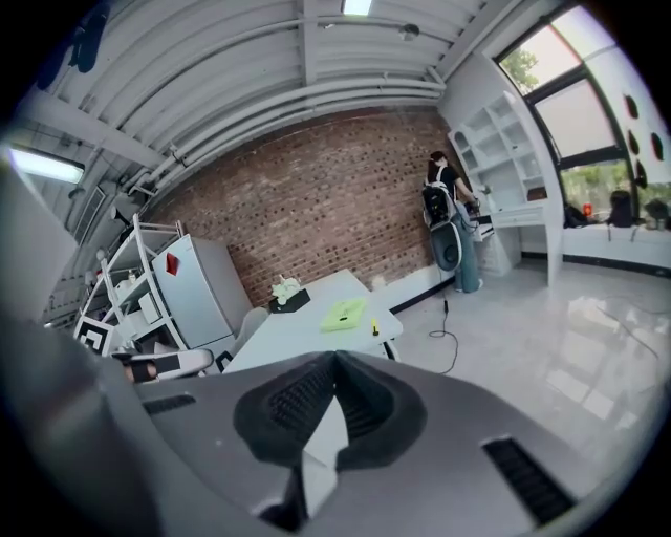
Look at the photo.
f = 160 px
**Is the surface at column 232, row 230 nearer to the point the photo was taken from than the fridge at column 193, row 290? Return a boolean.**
False

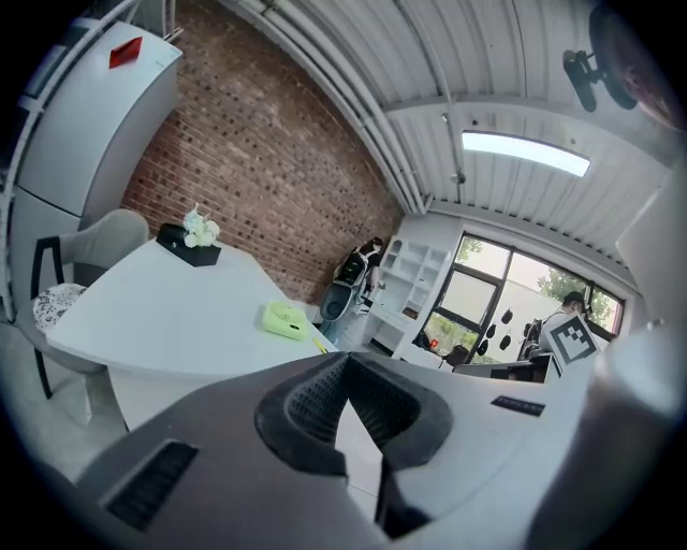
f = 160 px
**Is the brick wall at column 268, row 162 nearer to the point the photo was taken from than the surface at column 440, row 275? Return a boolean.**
True

